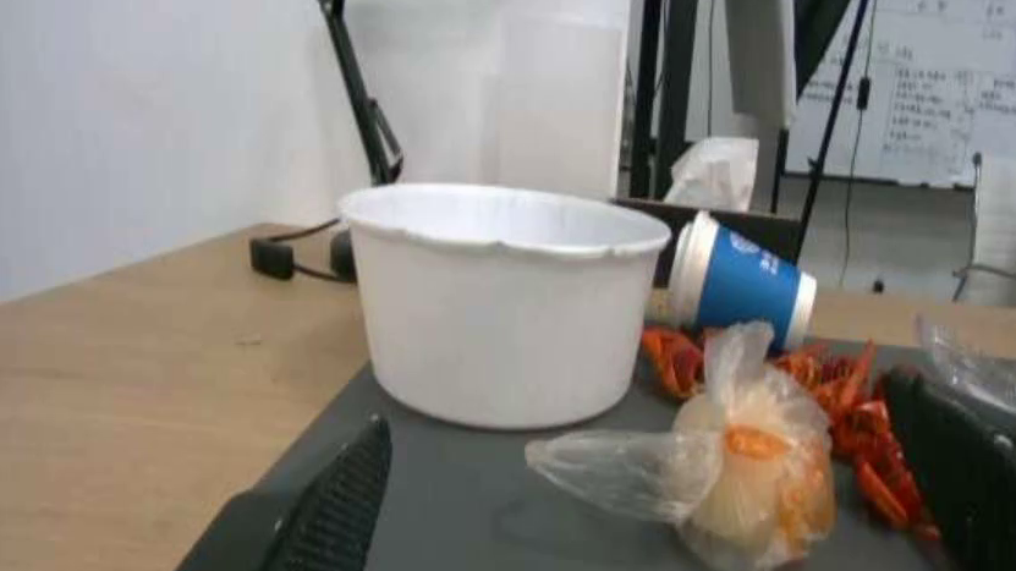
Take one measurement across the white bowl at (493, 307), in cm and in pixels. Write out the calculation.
Actual size ≈ 18.2 cm
Edge pixels: (361, 294), (641, 323)
Size in pixels = √((641 - 361)² + (323 - 294)²) = 281 px
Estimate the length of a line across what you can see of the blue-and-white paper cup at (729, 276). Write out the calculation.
Actual size ≈ 12.7 cm
Edge pixels: (673, 264), (814, 296)
Size in pixels = √((814 - 673)² + (296 - 264)²) = 145 px
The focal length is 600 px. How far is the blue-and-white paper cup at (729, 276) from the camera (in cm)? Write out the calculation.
Depth = focal length · actual size / size in pixels = 600 · 12.7 / 145 = 52.6 cm
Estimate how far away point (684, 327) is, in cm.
56.6
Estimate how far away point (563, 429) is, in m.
0.390
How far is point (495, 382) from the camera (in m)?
0.359
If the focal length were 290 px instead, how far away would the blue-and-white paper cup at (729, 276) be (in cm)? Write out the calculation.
Depth = focal length · actual size / size in pixels = 290 · 12.7 / 145 = 25.4 cm
